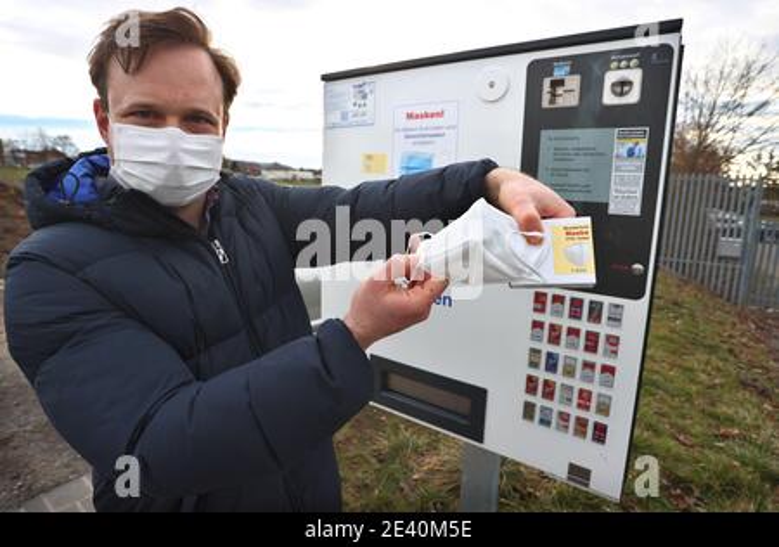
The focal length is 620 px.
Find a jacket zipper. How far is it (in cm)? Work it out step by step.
Location: (251, 341)
Edges: (217, 238), (300, 511)
Apparent span = √((300 - 217)² + (511 - 238)²) = 285 px
True span ≈ 42.4 cm
Depth = focal length × true span / apparent span = 620 × 42.4 / 285 = 92.2 cm
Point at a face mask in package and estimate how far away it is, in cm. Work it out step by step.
Location: (509, 251)
Edges: (412, 246), (592, 255)
Apparent span = √((592 - 412)² + (255 - 246)²) = 180 px
True span ≈ 22.8 cm
Depth = focal length × true span / apparent span = 620 × 22.8 / 180 = 78.5 cm
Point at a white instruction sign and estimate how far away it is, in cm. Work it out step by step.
Location: (629, 172)
Edges: (624, 213), (632, 128)
Apparent span = √((632 - 624)² + (213 - 128)²) = 85 px
True span ≈ 13.8 cm
Depth = focal length × true span / apparent span = 620 × 13.8 / 85 = 100.7 cm
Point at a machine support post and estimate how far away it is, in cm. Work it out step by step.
Location: (480, 480)
Edges: (478, 447), (480, 511)
Apparent span = √((480 - 478)² + (511 - 447)²) = 64 px
True span ≈ 14.0 cm
Depth = focal length × true span / apparent span = 620 × 14.0 / 64 = 135.6 cm
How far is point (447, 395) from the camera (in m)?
1.299
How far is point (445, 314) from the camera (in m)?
1.272
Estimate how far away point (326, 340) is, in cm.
73.1
